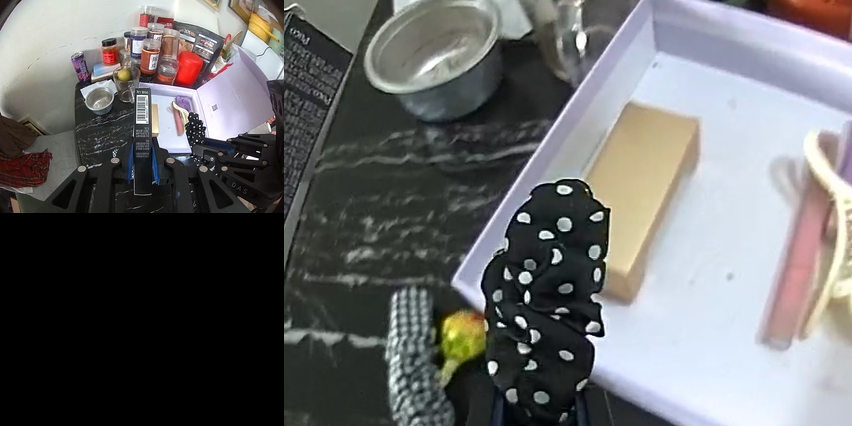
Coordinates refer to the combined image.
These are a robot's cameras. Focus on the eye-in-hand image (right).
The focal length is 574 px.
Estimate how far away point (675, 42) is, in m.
0.355
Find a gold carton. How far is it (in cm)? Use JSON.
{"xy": [645, 195], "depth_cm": 28.5}
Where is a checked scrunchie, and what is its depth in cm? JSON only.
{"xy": [413, 371], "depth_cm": 29.8}
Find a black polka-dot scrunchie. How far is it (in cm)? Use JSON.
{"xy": [548, 288], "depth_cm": 11.6}
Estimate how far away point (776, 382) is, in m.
0.264
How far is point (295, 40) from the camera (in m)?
0.124
